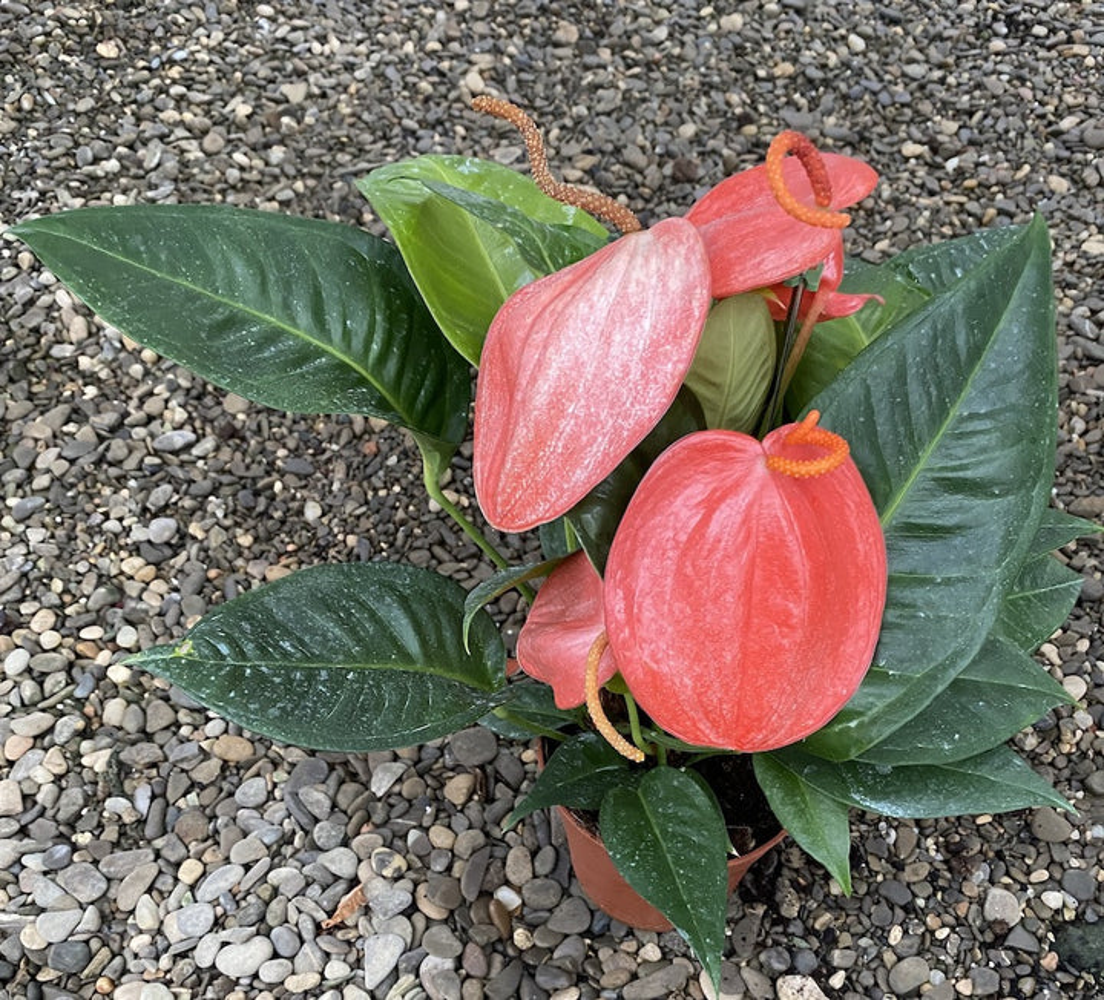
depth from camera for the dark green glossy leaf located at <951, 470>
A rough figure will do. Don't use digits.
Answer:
Seventy-two centimetres.
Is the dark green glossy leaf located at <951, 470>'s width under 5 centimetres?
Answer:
No.
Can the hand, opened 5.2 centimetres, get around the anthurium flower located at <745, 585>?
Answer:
No.
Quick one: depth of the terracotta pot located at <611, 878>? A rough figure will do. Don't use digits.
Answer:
Ninety-seven centimetres.
